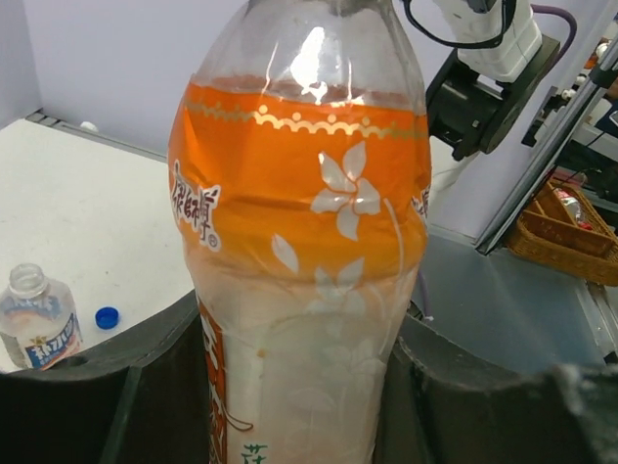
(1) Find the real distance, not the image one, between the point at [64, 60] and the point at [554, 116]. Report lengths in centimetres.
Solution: 97.3 cm
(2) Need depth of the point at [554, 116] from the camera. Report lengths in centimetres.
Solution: 77.4 cm
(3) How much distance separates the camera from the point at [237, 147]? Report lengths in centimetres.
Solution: 7.0 cm
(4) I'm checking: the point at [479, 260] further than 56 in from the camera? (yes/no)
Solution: no
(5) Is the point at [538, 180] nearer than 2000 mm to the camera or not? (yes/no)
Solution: yes
